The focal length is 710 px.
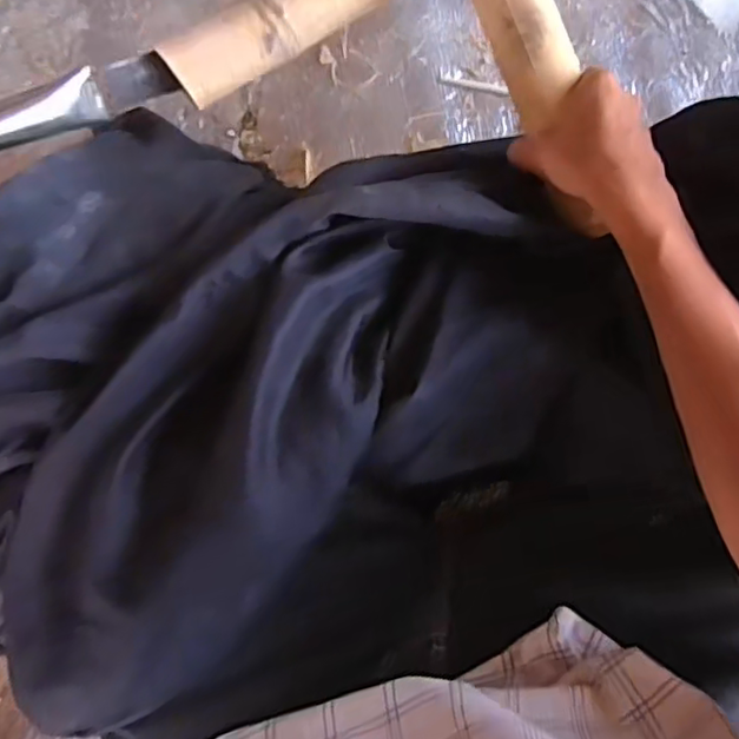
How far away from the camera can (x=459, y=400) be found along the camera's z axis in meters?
0.464

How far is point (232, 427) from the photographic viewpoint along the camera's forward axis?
1.484 feet

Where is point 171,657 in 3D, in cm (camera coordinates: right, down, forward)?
(-10.6, 16.1, 46.2)

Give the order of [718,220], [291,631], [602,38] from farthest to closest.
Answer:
[602,38]
[291,631]
[718,220]

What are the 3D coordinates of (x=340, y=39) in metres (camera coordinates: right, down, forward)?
(-0.024, -0.319, 0.665)

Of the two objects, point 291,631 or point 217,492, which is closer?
point 217,492

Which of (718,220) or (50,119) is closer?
(718,220)

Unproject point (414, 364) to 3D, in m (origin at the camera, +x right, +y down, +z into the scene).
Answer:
(0.033, -0.006, 0.464)

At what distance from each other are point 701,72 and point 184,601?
589mm

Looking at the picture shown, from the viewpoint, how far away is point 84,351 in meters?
0.472

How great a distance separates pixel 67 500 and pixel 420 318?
9.17 inches

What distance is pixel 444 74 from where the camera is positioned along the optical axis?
0.646 metres

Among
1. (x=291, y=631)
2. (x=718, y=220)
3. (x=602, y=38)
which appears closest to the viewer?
(x=718, y=220)

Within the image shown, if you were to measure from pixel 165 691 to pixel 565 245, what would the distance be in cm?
37.0

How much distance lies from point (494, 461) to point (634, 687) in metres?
0.156

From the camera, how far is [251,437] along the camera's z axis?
447 millimetres

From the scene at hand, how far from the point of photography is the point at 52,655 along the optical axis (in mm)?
466

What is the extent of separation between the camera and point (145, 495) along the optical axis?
1.498 feet

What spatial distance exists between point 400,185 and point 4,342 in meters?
0.252

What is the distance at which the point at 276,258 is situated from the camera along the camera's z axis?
475 millimetres

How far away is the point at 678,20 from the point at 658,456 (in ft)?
1.392

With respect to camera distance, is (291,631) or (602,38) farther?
(602,38)

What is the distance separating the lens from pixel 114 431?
0.466 metres
